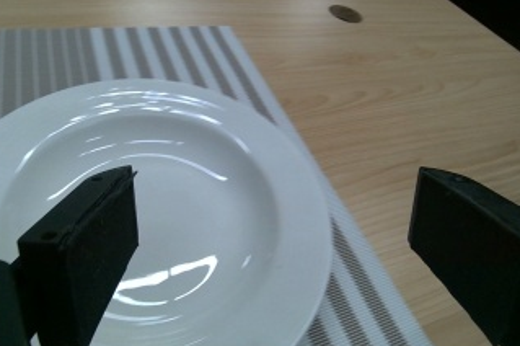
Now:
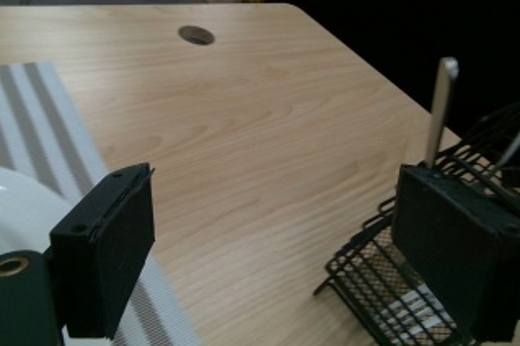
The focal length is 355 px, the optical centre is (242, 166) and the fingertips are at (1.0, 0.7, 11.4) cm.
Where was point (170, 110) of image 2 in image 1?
[331, 75]
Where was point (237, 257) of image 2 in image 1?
[406, 203]
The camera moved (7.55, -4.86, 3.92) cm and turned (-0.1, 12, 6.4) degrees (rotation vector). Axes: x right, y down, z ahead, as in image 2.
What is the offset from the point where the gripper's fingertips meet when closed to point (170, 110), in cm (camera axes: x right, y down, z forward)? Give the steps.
In image 1: (331, 75)
Lens distortion: small
With the camera's turn undone = (331, 75) rotated by (0.1, -12, -6.4) degrees = (245, 72)
Parallax in x = 245 - 170 = 75 px
Pixels from centre = 245 - 242 = 3 px
Depth = (focal length * move right - pixels from centre * move ahead) / parallax = (355 * 7.55 - 3 * 3.92) / 75 = (2680.25 - 11.76) / 75 = 2668.49 / 75 = 35.6 cm
Right of the camera = (x - centre x) * depth / focal length = (170 - 242) * 35.6 / 355 = -7.2 cm
Down from the camera = (y - centre y) * depth / focal length = (110 - 166) * 35.6 / 355 = -5.6 cm
From the fingertips = (right, down, depth) - fingertips = (-7.2, -5.6, 35.6) - (1.0, 0.7, 11.4) = (-8.2, -6.3, 24.2) cm
Would the fingertips close on that exact spot? no
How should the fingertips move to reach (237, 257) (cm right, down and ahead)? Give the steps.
In image 1: (406, 203)
Lens distortion: small
With the camera's turn undone = (406, 203) rotated by (0.1, -12, -6.4) degrees = (326, 187)
Parallax in x = 326 - 237 = 89 px
Pixels from centre = 326 - 242 = 84 px
Depth = (focal length * move right - pixels from centre * move ahead) / parallax = (355 * 7.55 - 84 * 3.92) / 89 = (2680.25 - 329.28) / 89 = 2350.97 / 89 = 26.4 cm
Right of the camera = (x - centre x) * depth / focal length = (237 - 242) * 26.4 / 355 = -0.4 cm
Down from the camera = (y - centre y) * depth / focal length = (257 - 166) * 26.4 / 355 = 6.8 cm
From the fingertips = (right, down, depth) - fingertips = (-0.4, 6.8, 26.4) - (1.0, 0.7, 11.4) = (-1.4, 6.1, 15.0) cm
Would the fingertips close on that exact spot? no
